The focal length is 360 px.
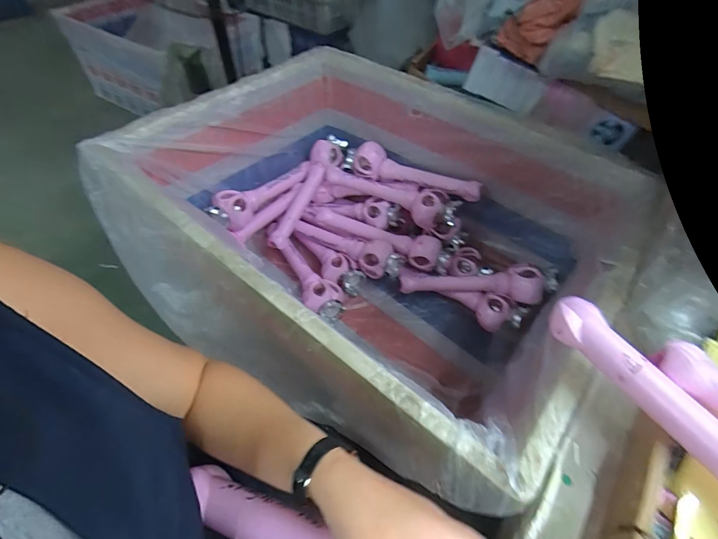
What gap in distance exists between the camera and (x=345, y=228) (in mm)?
950

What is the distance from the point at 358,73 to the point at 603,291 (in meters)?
0.704

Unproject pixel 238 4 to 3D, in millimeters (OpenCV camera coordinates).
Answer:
(-494, -1088, 1477)

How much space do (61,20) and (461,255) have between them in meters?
1.989

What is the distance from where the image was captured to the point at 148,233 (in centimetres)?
53.2

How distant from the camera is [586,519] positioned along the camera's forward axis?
336mm

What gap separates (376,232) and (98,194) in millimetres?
579

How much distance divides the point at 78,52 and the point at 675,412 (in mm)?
2365

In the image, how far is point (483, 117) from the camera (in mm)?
733

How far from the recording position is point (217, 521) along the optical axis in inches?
11.62

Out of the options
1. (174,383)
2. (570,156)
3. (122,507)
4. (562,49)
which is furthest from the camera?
(570,156)

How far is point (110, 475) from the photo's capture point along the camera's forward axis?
0.180 metres

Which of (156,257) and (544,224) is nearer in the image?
(156,257)

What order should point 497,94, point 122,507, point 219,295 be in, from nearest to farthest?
1. point 122,507
2. point 219,295
3. point 497,94

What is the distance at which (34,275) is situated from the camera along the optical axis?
0.669 feet

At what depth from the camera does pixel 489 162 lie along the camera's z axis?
0.774 metres

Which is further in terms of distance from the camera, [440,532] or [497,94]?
[497,94]

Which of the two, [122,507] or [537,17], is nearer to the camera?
[122,507]

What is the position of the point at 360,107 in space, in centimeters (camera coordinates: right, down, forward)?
(0.3, -40.9, 90.8)

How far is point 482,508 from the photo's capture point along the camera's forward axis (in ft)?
1.087

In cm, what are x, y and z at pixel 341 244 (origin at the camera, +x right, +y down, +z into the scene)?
(-4.6, -6.5, 93.9)

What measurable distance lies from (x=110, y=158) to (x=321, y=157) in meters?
0.546

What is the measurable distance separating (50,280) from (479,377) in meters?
0.771
